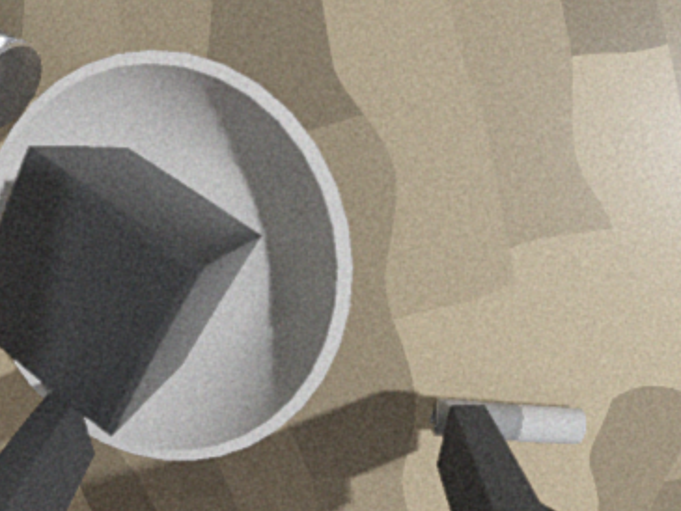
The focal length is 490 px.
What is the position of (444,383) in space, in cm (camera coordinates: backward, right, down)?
(-12.9, 2.9, 3.5)

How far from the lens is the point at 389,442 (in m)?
0.13

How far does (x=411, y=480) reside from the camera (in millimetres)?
135

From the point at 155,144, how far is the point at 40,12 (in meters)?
0.07

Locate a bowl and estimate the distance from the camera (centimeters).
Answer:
(249,181), 11.9 centimeters

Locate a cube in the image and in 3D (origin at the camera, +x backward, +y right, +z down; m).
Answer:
[105,275], at (-0.079, -0.042, 0.003)

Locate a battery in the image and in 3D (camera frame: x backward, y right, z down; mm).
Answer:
(521,420), at (-119, 49, 43)

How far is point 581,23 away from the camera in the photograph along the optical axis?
4.30 inches

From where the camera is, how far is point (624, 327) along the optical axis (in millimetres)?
122

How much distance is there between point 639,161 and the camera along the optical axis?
114 millimetres

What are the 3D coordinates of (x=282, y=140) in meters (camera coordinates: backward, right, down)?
(-0.103, -0.012, -0.025)

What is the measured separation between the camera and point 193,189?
12.2 centimetres

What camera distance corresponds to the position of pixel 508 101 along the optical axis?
115 mm

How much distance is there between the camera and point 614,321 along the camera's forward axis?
0.12 meters
